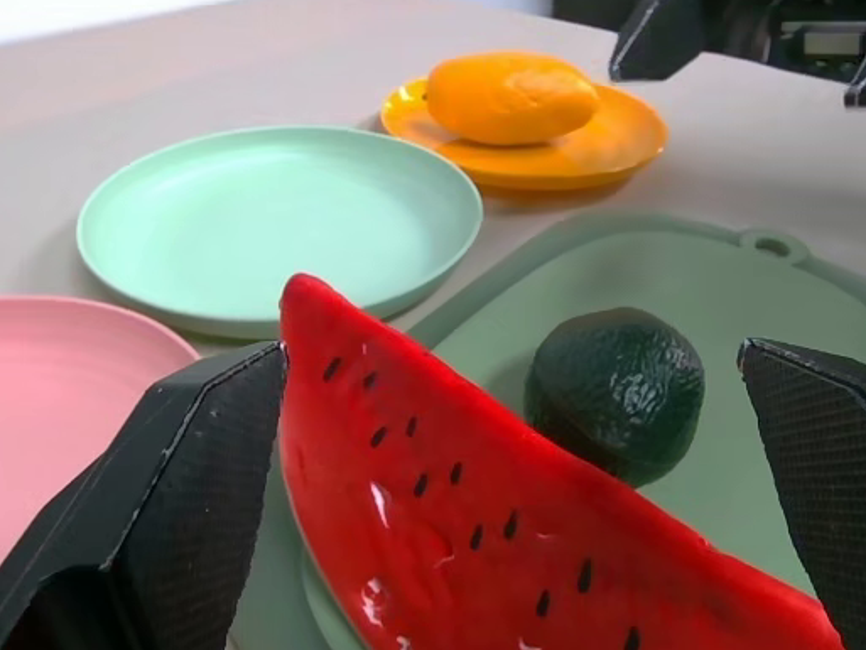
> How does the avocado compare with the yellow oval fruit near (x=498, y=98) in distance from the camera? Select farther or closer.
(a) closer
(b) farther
(a) closer
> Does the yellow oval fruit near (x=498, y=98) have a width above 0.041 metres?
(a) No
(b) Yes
(b) Yes
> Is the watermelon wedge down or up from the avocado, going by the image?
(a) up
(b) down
(b) down
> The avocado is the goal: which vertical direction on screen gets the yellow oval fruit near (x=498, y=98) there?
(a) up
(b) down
(b) down
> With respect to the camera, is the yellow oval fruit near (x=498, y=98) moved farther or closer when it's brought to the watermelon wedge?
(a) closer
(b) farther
(a) closer
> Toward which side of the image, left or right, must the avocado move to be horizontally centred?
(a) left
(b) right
(a) left
